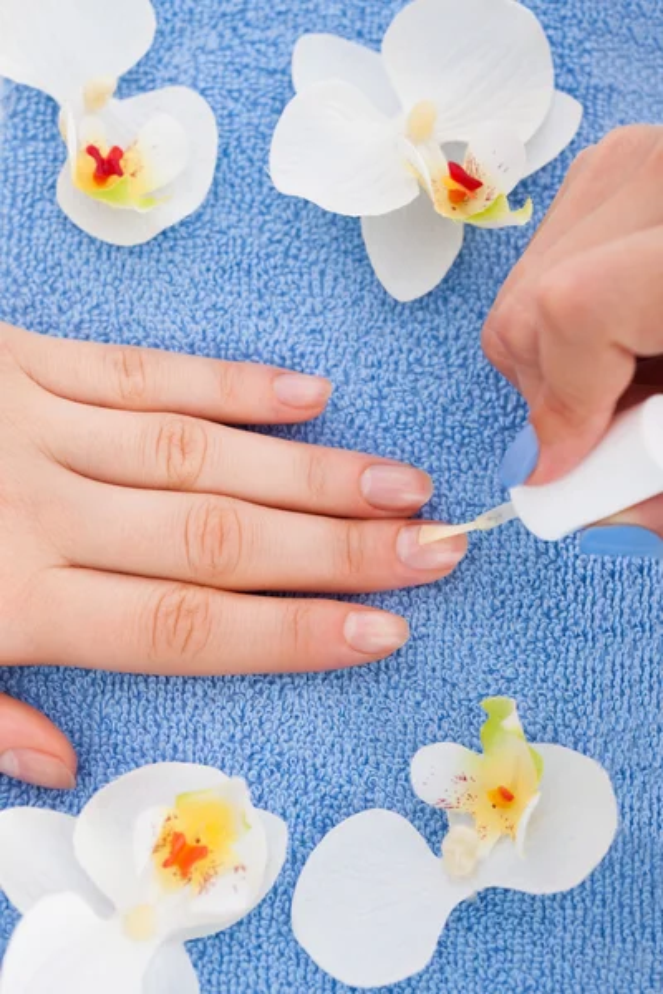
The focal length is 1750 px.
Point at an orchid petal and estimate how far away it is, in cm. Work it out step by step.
Location: (373, 902)
Edges: (352, 986), (395, 814)
Apparent size = √((395 - 352)² + (986 - 814)²) = 177 px
Actual size ≈ 3.5 cm
Depth = focal length × actual size / apparent size = 1750 × 3.5 / 177 = 34.6 cm
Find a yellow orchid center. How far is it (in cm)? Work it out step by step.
Location: (496, 777)
Edges: (484, 849), (511, 701)
Apparent size = √((511 - 484)² + (849 - 701)²) = 150 px
Actual size ≈ 2.9 cm
Depth = focal length × actual size / apparent size = 1750 × 2.9 / 150 = 33.8 cm
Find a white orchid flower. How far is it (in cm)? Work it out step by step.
Location: (481, 847)
Edges: (302, 943), (594, 761)
Apparent size = √((594 - 302)² + (943 - 761)²) = 344 px
Actual size ≈ 6.7 cm
Depth = focal length × actual size / apparent size = 1750 × 6.7 / 344 = 34.1 cm
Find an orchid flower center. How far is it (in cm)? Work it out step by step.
Location: (198, 842)
Edges: (168, 892), (222, 799)
Apparent size = √((222 - 168)² + (892 - 799)²) = 108 px
Actual size ≈ 2.1 cm
Depth = focal length × actual size / apparent size = 1750 × 2.1 / 108 = 34.0 cm
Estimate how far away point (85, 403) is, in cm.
37.5
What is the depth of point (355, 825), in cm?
34.9
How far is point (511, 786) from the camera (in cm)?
34.2
